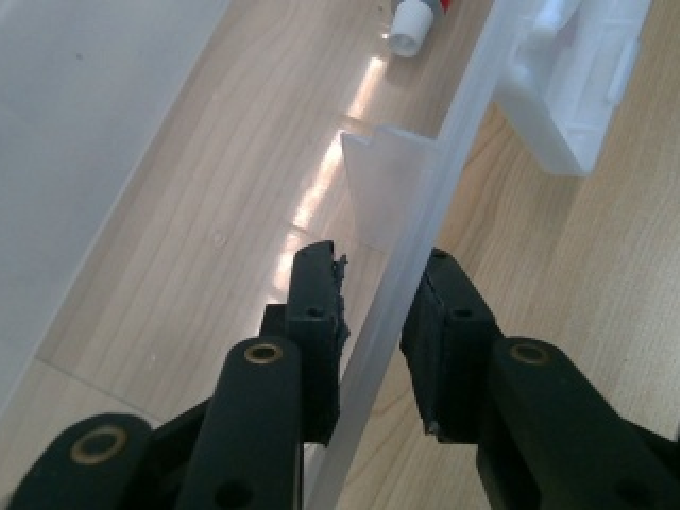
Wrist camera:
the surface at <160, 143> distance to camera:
8 inches
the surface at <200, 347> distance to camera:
7 inches
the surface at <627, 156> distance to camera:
7 inches
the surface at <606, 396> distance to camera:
7 inches
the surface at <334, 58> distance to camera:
8 inches
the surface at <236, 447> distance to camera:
2 inches
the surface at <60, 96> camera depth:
8 inches
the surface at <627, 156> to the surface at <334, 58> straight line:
5 inches
